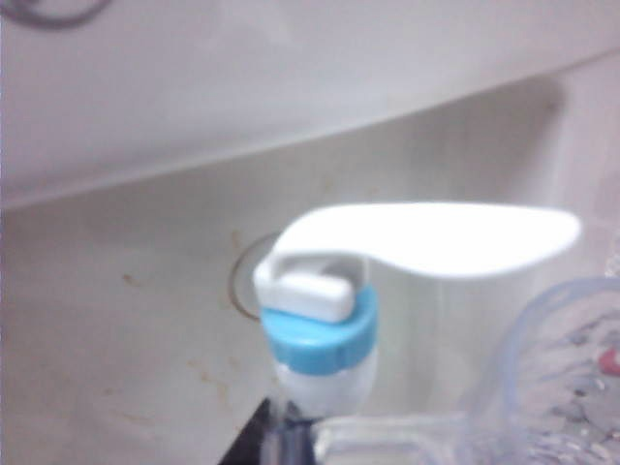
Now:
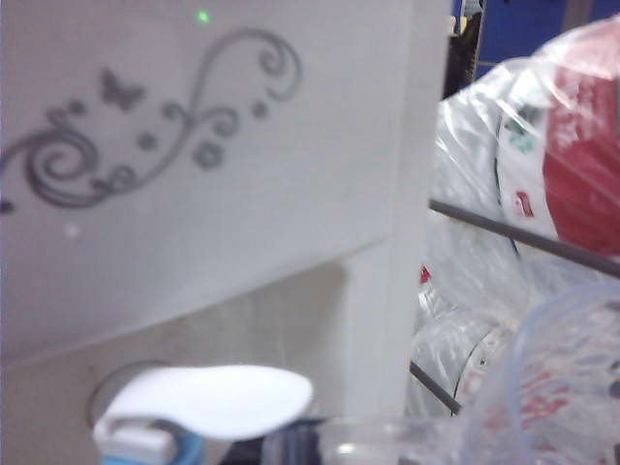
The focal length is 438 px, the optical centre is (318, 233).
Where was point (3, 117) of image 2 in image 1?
out of view
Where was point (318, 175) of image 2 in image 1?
out of view
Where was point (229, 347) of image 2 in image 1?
[393, 197]
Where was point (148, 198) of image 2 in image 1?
out of view
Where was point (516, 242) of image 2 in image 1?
out of view
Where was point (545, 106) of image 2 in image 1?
out of view
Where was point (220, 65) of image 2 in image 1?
out of view
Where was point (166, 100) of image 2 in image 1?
out of view
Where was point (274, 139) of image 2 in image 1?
out of view
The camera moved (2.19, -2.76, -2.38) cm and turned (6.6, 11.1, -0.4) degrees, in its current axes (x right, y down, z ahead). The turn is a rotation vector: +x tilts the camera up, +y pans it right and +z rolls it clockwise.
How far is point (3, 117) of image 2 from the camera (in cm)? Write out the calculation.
In image 1: out of view, so can't triangulate
Depth ≈ 7.5 cm
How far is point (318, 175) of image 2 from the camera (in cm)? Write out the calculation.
In image 1: out of view, so can't triangulate
Depth ≈ 11.2 cm
